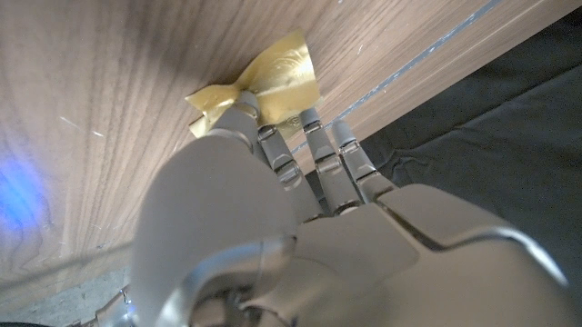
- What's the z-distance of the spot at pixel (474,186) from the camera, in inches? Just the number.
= 16.1
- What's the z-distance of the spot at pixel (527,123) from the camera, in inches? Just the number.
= 14.6
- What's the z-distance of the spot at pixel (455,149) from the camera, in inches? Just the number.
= 16.7
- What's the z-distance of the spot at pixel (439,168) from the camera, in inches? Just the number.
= 17.3
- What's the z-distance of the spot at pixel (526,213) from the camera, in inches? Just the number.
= 14.8
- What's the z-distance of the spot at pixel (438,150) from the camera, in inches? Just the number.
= 17.4
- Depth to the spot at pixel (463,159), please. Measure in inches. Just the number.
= 16.4
